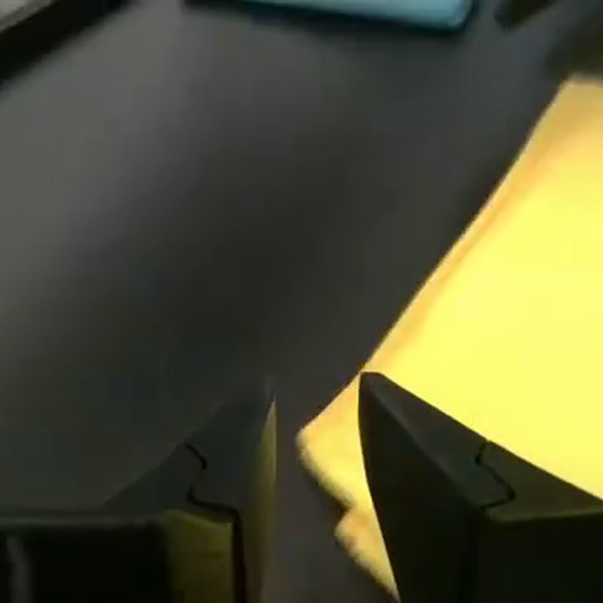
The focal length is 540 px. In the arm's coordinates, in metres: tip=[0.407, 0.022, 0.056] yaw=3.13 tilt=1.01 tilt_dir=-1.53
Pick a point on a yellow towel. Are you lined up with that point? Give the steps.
Yellow towel: at (593, 335)
Spot straight below the gripper: (322, 503)
Offset right in the picture ≈ 0.094 m
Offset up in the picture ≈ 0.050 m
Picture right, in the arm's axes = (cos(yaw), sin(yaw)) = (cos(3.13), sin(3.13)) = (-1.000, 0.012)
Picture up, in the arm's axes = (-sin(yaw), cos(yaw)) = (-0.012, -1.000)
Move = offset right × picture right + offset up × picture up = 0.094 × (-1.000, 0.012) + 0.050 × (-0.012, -1.000) = (-0.095, -0.049) m
Goal = tip + move = (0.407, 0.022) + (-0.095, -0.049) = (0.312, -0.027) m
Distance to move = √((-0.095)² + (-0.049)²) = 0.107 m
Lined up (within 0.02 m)? 0.107 ≥ 0.02, so no
